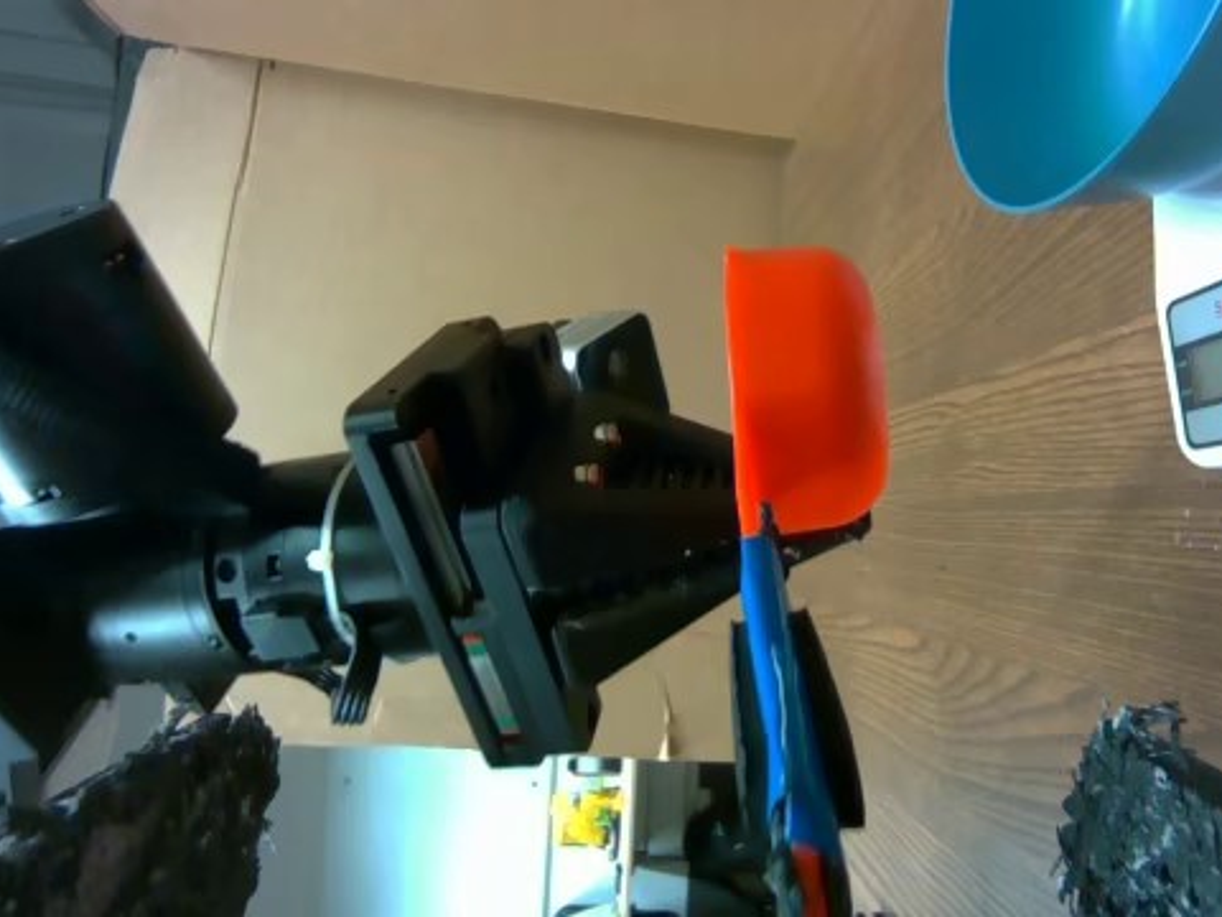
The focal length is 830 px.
Range to the smooth orange-red plastic scoop? Measure in meters. Just the number.
=> 0.158
If you measured straight from the smooth orange-red plastic scoop seen at (800, 317) to the blue bowl seen at (1116, 98) with a ruler, what would you get? Measure in meters. Just the number.
=> 0.229
Please tell me the depth of the blue bowl as seen from the camera. Measure in meters. Just the number.
=> 0.305
Next: overall length of the smooth orange-red plastic scoop. Measure in meters. Just the number.
=> 0.055
